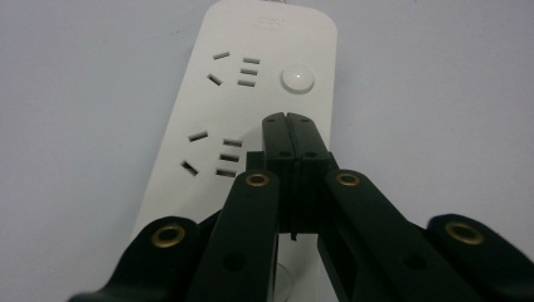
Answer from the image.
the round switch button at [297, 76] real width ... 1.5 cm
the power strip at [262, 66] depth value ... 12.7 cm
